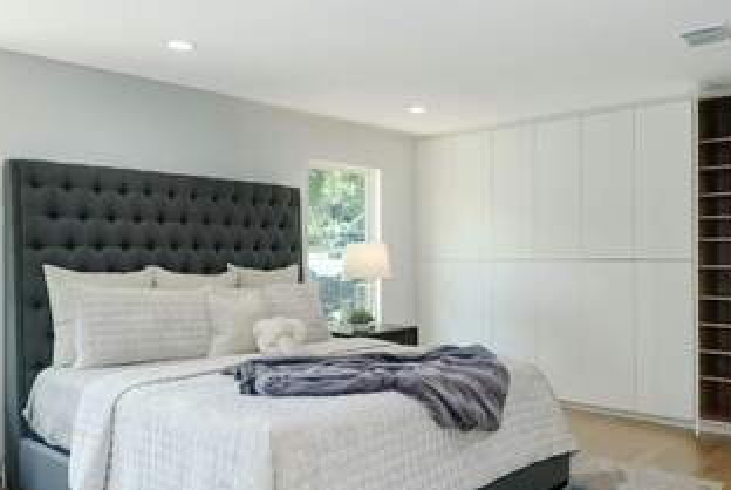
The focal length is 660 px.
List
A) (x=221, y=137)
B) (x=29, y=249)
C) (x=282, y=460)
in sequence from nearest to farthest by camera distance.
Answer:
(x=282, y=460)
(x=29, y=249)
(x=221, y=137)

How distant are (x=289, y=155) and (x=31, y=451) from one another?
2.68 m

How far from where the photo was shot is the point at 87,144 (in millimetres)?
3891

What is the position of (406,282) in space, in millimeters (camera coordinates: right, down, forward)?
(390, 355, 6094)

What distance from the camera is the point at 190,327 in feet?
11.7

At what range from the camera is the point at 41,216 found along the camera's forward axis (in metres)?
3.55

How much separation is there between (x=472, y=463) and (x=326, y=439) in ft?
2.68

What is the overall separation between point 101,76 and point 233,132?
0.95 metres

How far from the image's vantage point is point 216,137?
4.54 meters

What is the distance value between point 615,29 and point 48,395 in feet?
10.8

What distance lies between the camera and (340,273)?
543cm

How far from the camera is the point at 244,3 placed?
2887mm

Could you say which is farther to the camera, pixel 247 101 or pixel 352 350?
pixel 247 101

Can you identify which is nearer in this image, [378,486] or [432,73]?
[378,486]

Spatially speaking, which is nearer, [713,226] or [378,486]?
[378,486]

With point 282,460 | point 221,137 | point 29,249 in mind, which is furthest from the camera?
point 221,137

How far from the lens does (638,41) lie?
11.1ft

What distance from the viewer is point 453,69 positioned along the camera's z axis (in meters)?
3.91

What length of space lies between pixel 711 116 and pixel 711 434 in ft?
7.25

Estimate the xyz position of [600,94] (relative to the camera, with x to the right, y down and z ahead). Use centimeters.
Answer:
(165, -104, 454)

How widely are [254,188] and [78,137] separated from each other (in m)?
1.17

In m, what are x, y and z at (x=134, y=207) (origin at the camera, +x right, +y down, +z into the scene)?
(-1.36, -0.22, 3.94)

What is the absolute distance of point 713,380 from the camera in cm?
447
